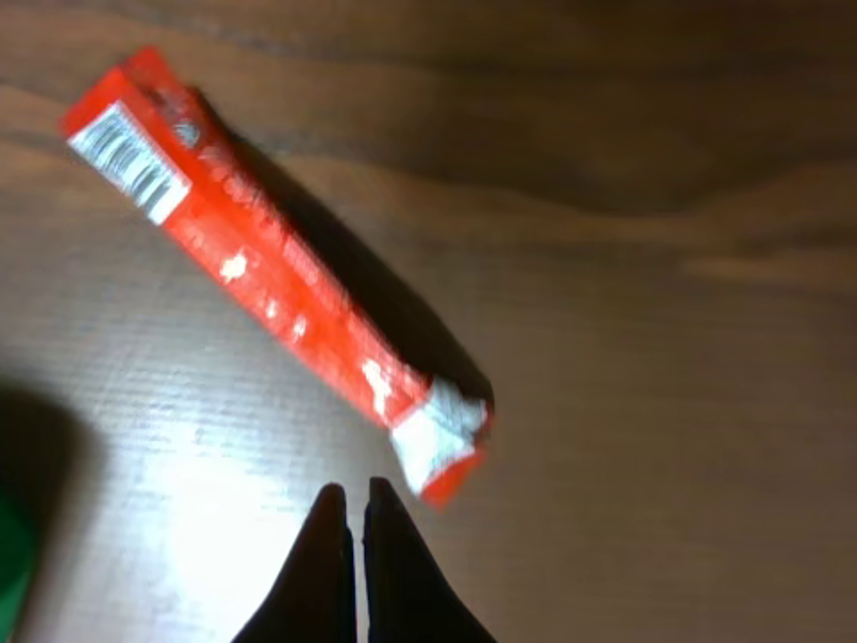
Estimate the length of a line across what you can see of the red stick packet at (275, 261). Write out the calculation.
True size: about 14.7 cm
Endpoints: (97, 82), (475, 462)
Size in the image = sqrt((475 - 97)^2 + (462 - 82)^2) = 536 px
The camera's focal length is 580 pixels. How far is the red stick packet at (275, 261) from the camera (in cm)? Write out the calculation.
Distance = focal length * true size / size in the image = 580 * 14.7 / 536 = 15.9 cm
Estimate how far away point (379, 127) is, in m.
0.16
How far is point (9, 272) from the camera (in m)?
0.17
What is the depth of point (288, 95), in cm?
15.6
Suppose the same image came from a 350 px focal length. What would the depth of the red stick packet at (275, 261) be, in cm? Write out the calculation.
Distance = focal length * true size / size in the image = 350 * 14.7 / 536 = 9.6 cm
